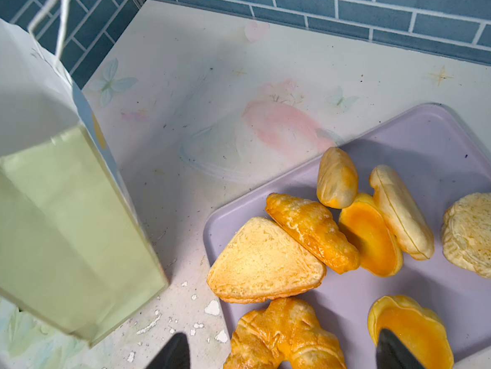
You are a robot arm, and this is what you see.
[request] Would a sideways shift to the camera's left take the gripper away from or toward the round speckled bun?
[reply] Away from
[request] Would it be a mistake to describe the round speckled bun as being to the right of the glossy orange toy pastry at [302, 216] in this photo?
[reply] No
